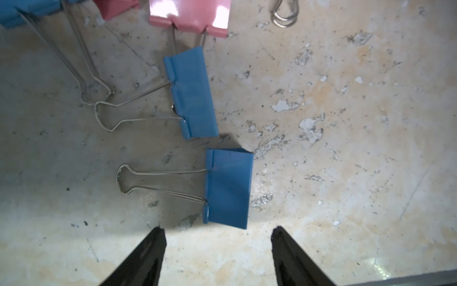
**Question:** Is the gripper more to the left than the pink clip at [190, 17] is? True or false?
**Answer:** False.

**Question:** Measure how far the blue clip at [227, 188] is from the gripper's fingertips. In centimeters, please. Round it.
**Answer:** 3

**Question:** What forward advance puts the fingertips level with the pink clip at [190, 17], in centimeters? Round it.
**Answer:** 6

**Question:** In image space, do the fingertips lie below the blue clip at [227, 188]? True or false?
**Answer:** True.

